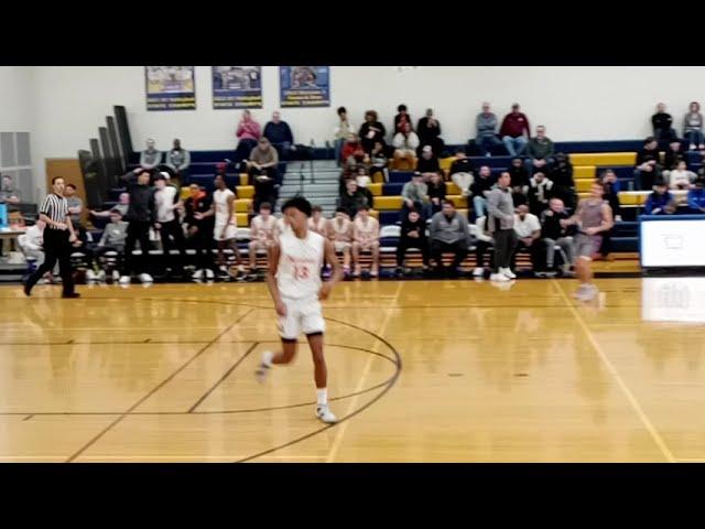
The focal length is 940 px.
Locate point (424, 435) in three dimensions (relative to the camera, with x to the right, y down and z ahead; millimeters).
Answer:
(566, 1343, 7398)

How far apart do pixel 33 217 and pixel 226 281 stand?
7.11m

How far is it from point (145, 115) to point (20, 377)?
15.1 metres

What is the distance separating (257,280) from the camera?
17.5 m

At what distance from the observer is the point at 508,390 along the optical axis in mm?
8805

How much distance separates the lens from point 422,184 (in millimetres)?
19047

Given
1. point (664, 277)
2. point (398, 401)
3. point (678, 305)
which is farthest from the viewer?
point (664, 277)

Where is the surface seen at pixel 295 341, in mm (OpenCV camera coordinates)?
(-481, 649, 8000)

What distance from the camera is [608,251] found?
62.0ft

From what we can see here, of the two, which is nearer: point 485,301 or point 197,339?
point 197,339

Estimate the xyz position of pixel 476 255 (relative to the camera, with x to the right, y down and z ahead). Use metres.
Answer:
(2.37, -0.18, 18.05)

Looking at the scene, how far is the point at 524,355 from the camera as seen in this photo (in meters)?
10.4

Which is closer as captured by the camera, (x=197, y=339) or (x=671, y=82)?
(x=197, y=339)

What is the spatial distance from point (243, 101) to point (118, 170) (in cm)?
353

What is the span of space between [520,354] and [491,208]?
20.9 feet

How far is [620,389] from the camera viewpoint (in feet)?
28.7

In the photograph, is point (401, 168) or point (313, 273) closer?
point (313, 273)

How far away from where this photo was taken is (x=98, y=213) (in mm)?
20938

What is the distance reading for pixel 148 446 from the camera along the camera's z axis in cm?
722

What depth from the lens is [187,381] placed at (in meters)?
9.41

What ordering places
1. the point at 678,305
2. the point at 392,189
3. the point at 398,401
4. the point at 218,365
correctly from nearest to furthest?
the point at 398,401, the point at 218,365, the point at 678,305, the point at 392,189

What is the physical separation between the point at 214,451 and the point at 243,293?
28.8 ft

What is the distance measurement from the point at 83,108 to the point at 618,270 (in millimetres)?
14215
